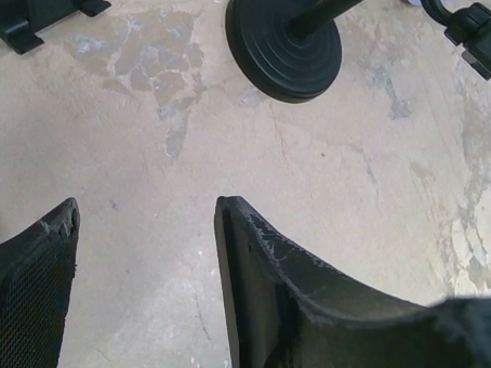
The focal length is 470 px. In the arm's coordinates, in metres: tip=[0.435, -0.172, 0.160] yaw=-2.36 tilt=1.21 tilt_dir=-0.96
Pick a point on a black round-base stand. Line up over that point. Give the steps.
Black round-base stand: at (287, 62)
Where the gripper would land: (63, 247)
Gap right in the picture ≈ 0.160 m
Gap up in the picture ≈ 0.147 m
Picture right, in the arm's axes = (cos(yaw), sin(yaw)) = (cos(-2.36), sin(-2.36)) = (-0.710, -0.704)
Picture up, in the arm's axes = (-sin(yaw), cos(yaw)) = (0.704, -0.710)
Move = gap right × picture right + gap up × picture up = 0.160 × (-0.710, -0.704) + 0.147 × (0.704, -0.710) = (-0.010, -0.217) m
Target = tip + move = (0.435, -0.172) + (-0.010, -0.217) = (0.425, -0.389) m
Length of the move = √((-0.010)² + (-0.217)²) = 0.217 m
Already lined up (within 0.02 m)? 0.217 ≥ 0.02, so no
